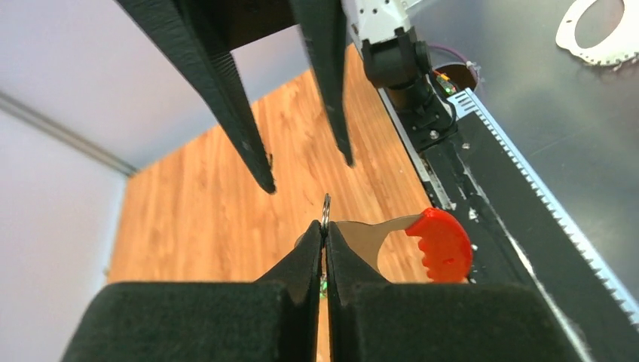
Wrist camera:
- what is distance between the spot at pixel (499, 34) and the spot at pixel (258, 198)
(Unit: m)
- About 0.511 m, straight-line.
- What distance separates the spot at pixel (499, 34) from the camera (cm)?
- 54.1 cm or so.
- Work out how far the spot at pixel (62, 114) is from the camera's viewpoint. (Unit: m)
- It's roughly 0.774 m from the lens.
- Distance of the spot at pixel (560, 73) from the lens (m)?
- That's 0.458 m.
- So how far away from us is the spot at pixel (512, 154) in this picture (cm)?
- 43.5 cm, roughly.
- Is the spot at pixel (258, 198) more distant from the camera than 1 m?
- no
